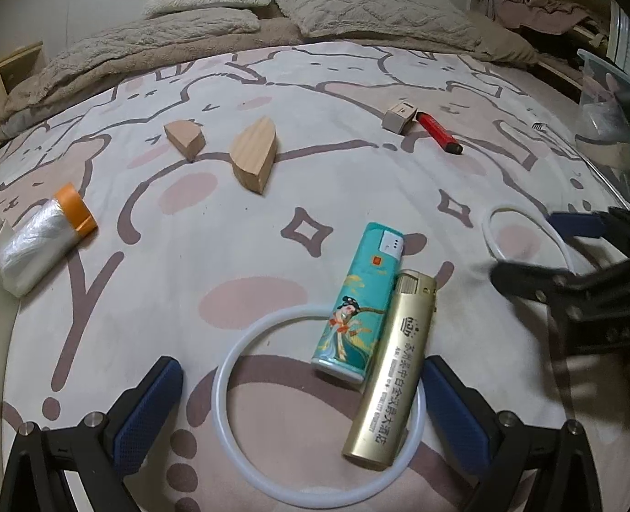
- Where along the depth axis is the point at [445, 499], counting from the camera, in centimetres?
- Around 6.4 centimetres.
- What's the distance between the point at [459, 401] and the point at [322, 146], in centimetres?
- Around 19.6 centimetres.
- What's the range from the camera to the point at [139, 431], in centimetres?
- Around 6.0 centimetres.
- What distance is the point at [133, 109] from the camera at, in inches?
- Around 13.0 inches.
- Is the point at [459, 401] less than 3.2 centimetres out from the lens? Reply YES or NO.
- NO.
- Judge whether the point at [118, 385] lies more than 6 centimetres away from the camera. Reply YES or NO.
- YES.
